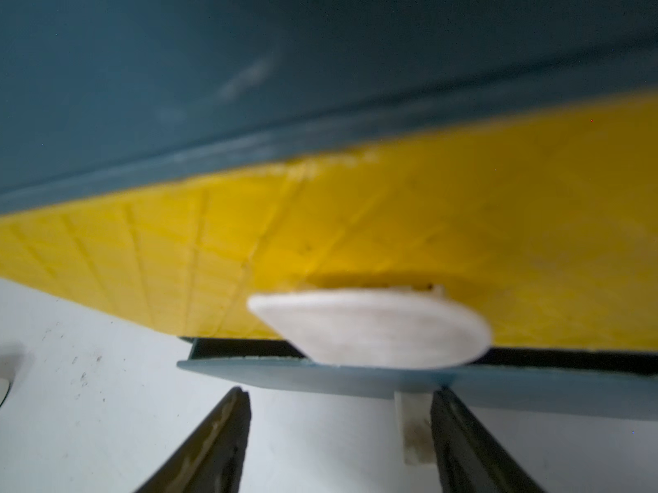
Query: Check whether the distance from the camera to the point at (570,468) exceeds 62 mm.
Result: Yes.
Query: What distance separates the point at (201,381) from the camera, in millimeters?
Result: About 182 mm from the camera.
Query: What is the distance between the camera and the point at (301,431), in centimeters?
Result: Depth: 14.9 cm.
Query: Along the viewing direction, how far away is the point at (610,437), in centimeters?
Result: Depth: 11.2 cm.
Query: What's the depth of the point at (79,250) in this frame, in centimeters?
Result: 5.5 cm from the camera.
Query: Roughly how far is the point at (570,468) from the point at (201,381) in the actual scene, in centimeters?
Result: The distance is about 19.5 cm.
